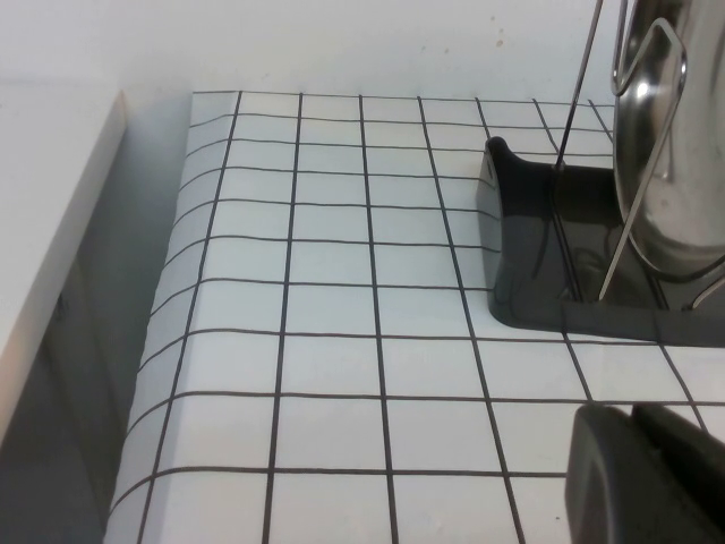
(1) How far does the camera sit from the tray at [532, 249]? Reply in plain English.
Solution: About 43.1 centimeters.
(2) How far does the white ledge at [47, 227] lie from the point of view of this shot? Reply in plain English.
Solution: That's 40.3 centimeters.
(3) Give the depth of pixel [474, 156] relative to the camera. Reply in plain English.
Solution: Its depth is about 51.4 centimeters.
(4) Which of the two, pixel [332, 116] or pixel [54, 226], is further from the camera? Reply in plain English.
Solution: I'd go with pixel [332, 116].
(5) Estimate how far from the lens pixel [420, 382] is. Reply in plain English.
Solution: Maybe 34.6 centimeters.
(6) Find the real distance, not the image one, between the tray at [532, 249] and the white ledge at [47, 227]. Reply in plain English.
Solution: roughly 29.3 centimeters
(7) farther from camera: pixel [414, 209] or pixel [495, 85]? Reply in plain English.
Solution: Pixel [495, 85], it's more distant.
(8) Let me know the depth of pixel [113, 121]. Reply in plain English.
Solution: Roughly 52.6 centimeters from the viewpoint.
